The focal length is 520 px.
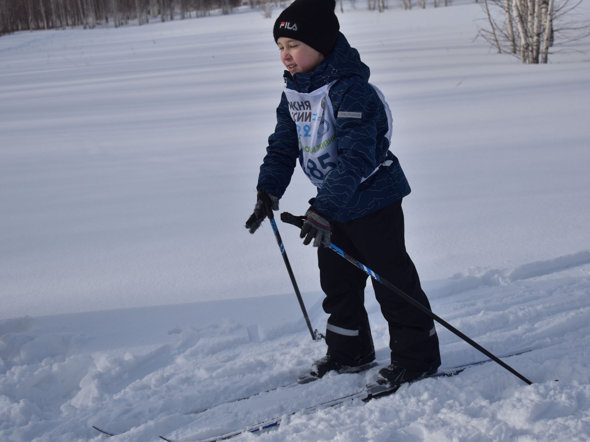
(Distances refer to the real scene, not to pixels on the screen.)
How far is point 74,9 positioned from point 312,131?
1968 inches

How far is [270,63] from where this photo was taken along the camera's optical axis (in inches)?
464

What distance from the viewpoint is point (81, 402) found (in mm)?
1958

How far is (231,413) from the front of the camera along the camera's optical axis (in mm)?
1882

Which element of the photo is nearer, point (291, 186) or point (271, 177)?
point (271, 177)

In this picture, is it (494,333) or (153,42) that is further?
(153,42)

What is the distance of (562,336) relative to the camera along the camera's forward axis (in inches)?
86.9

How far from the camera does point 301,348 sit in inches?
89.2

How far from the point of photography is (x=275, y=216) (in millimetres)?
3699

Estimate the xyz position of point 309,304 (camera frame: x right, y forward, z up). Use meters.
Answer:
(0.07, 2.60, -0.42)

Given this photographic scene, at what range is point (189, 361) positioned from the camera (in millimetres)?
2196

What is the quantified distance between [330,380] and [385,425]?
1.21 ft

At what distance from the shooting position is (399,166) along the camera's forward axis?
185 centimetres

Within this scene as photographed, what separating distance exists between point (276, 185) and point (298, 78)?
0.44m

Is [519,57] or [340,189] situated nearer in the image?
[340,189]

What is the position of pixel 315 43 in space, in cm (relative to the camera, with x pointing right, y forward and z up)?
(7, 170, 58)

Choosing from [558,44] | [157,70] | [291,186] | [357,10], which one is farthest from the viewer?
[357,10]

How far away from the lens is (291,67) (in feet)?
5.83

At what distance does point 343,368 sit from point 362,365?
0.26ft

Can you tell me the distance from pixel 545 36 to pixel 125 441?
31.0ft

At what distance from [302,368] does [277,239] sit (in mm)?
542

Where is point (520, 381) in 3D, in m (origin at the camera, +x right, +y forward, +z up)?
(0.82, 1.90, -0.59)

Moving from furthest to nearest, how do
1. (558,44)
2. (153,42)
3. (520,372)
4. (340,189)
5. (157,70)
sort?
(153,42) > (157,70) > (558,44) > (520,372) > (340,189)
